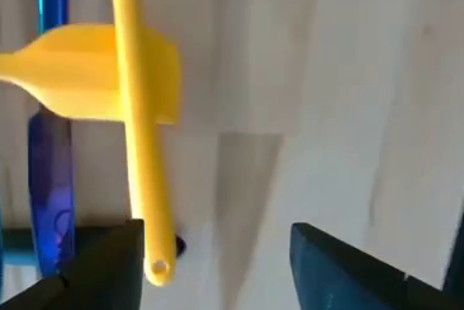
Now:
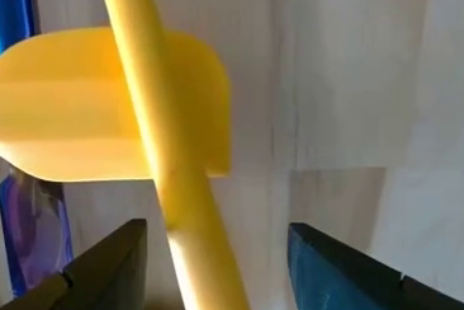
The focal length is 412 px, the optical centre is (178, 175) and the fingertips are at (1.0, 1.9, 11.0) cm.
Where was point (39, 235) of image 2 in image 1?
[53, 156]
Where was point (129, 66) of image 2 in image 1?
[123, 49]
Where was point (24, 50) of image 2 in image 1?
[60, 32]
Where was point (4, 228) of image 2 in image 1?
[30, 148]
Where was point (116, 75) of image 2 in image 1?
[112, 54]
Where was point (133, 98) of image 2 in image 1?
[123, 68]
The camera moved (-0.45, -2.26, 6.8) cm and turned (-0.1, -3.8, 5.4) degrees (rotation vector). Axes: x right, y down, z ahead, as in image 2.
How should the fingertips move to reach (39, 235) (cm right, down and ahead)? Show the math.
Same point in image 1: (53, 156)
Lens distortion: small
Without the rotation = (53, 156) rotated by (0.1, 3.8, -5.4) degrees = (81, 166)
Shift in y = 166 − 235 = -69 px
Pixels from centre = 166 − 175 = -9 px
Depth = (focal length × move down − pixels from centre × move ahead) ÷ shift = (412 × (-2.26) − (-9) × 6.8) ÷ (-69) = (-931.12 − (-61.2)) ÷ (-69) = -869.92 ÷ (-69) = 12.6 cm
Right of the camera = (x − centre x) × depth ÷ focal length = (39 − 178) × 12.6 ÷ 412 = -4.3 cm
Down from the camera = (y − centre y) × depth ÷ focal length = (235 − 175) × 12.6 ÷ 412 = 1.8 cm
From the fingertips = (right, down, depth) − fingertips = (-4.3, 1.8, 12.6) − (1.0, 1.9, 11.0) = (-5.3, -0.1, 1.6) cm
Between the fingers? no
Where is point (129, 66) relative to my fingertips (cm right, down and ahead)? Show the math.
Same point in image 1: (123, 49)
Lens distortion: small, but there's too little parallax to triangulate reliably
Depth ≈ 9.1 cm
Right of the camera = (x − centre x) × depth ÷ focal length = (129 − 178) × 9.1 ÷ 412 = -1.1 cm
Down from the camera = (y − centre y) × depth ÷ focal length = (66 − 175) × 9.1 ÷ 412 = -2.4 cm
From the fingertips = (right, down, depth) − fingertips = (-1.1, -2.4, 9.1) − (1.0, 1.9, 11.0) = (-2.1, -4.3, -1.9) cm
Between the fingers? no
